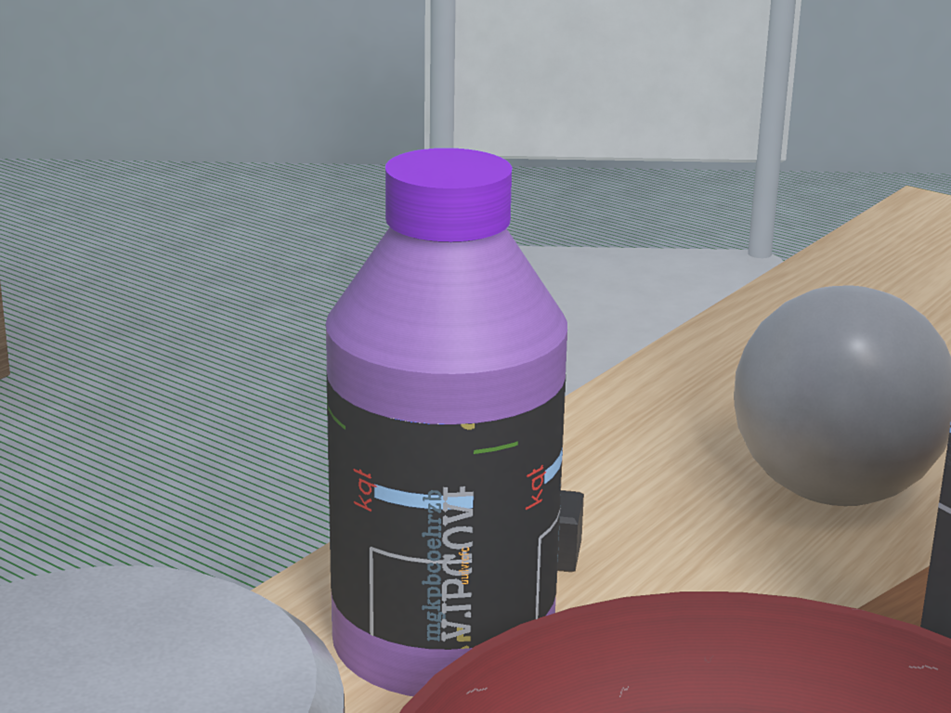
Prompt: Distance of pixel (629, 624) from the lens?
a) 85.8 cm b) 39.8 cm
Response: b) 39.8 cm

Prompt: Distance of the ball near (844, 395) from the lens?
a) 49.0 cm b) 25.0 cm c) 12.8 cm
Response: a) 49.0 cm

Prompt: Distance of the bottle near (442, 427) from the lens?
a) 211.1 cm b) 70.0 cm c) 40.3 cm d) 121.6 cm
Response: c) 40.3 cm

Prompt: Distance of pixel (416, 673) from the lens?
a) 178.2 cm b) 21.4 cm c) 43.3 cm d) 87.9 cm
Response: c) 43.3 cm

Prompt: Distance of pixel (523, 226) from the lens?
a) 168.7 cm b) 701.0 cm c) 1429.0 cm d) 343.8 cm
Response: d) 343.8 cm

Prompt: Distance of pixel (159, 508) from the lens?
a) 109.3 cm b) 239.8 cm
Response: b) 239.8 cm

